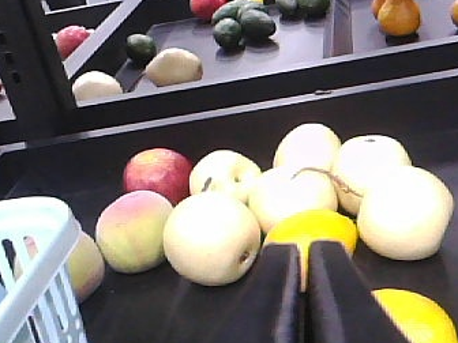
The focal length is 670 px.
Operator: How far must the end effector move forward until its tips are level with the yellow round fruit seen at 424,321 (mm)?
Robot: 260 millimeters
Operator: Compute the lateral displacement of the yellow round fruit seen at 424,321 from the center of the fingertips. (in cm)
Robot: 8.4 centimeters to the right
